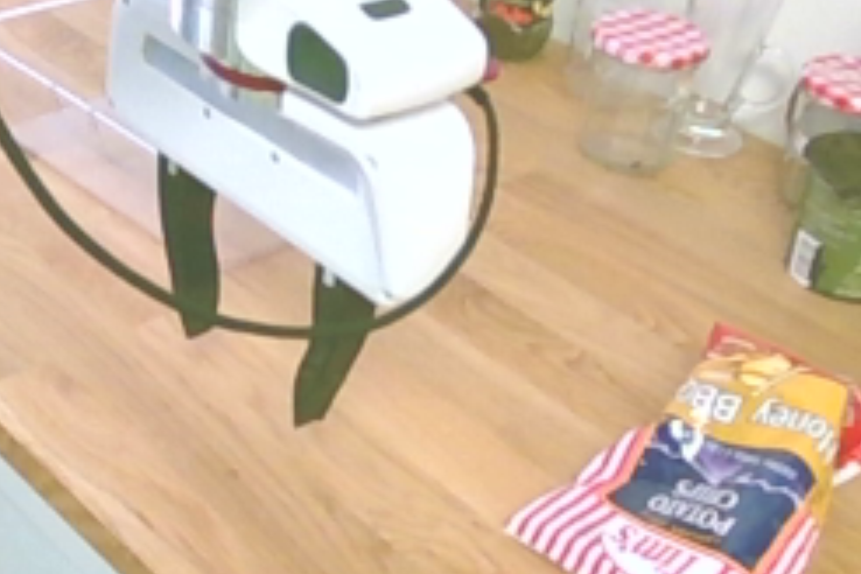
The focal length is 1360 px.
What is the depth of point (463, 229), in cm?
53.2
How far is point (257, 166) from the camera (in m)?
0.563
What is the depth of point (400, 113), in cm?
49.9
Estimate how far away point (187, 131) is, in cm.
59.2
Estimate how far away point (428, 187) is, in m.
0.507
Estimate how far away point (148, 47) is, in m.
0.596
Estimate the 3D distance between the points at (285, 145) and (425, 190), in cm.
7.1
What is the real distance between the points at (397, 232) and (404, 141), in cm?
3.4
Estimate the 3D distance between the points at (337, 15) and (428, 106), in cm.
4.8
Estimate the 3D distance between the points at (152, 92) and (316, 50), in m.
0.138
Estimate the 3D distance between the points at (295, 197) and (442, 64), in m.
0.090
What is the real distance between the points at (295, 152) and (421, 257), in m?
0.069
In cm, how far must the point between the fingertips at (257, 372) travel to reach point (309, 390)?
5.5
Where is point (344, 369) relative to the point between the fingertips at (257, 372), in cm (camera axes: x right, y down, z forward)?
4.2, -0.1, -4.3
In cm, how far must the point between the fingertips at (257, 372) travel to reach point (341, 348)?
7.2
